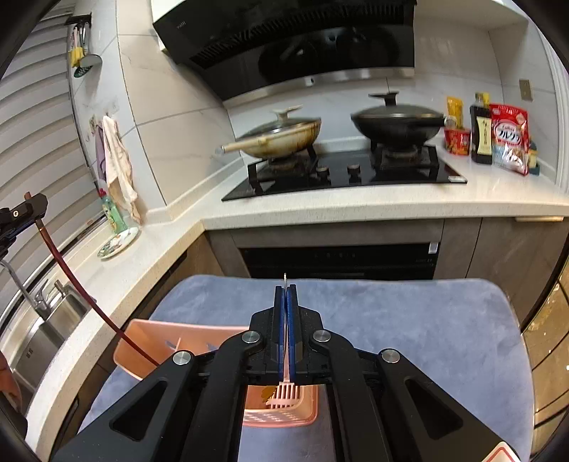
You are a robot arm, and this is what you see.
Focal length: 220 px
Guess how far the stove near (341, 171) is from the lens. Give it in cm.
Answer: 66.6 centimeters.
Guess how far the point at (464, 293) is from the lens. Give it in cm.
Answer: 27.0 centimeters.
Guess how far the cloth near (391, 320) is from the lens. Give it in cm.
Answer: 28.4 centimeters.
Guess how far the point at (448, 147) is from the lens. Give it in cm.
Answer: 65.9 centimeters.
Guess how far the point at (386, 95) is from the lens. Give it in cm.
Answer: 51.1 centimeters.
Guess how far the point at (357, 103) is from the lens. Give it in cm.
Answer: 80.4 centimeters.
